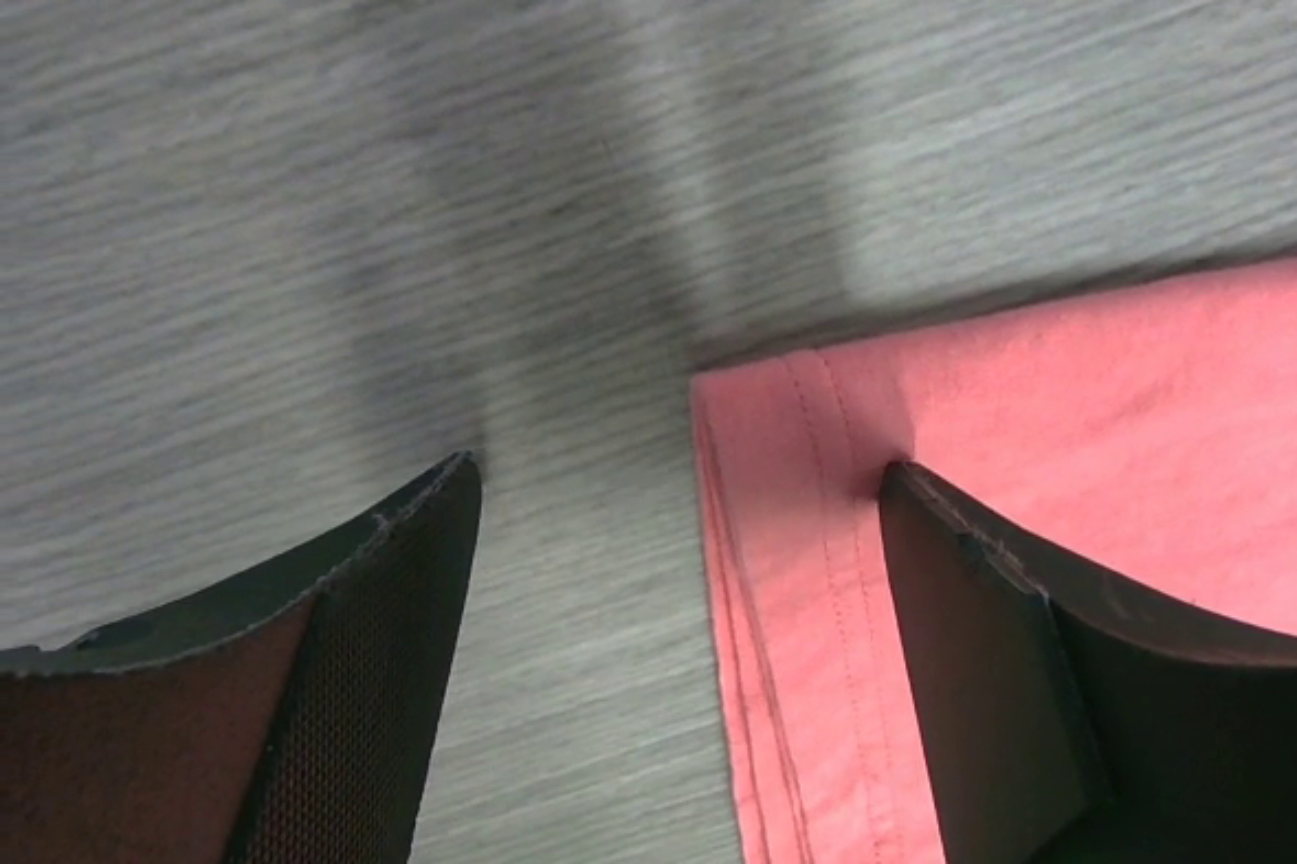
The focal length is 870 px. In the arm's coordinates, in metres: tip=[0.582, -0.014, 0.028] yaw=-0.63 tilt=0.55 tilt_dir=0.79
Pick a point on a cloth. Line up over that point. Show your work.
Cloth: pixel (1199, 432)
Going straight down, the gripper lands at: (682, 453)
Offset right in the image ≈ 0.097 m
Offset up in the image ≈ 0.003 m
Image right, in the arm's axes = (cos(yaw), sin(yaw)) = (cos(-0.63), sin(-0.63)) = (0.808, -0.589)
Image up, in the arm's axes = (-sin(yaw), cos(yaw)) = (0.589, 0.808)
Move = offset right * image right + offset up * image up = 0.097 * (0.808, -0.589) + 0.003 * (0.589, 0.808) = (0.080, -0.055) m
New position = tip + move = (0.582, -0.014) + (0.080, -0.055) = (0.662, -0.069) m
Length of the move = sqrt(0.080^2 + (-0.055)^2) = 0.097 m
Lined up before the move (within 0.02 m)? 0.097 >= 0.02, so no
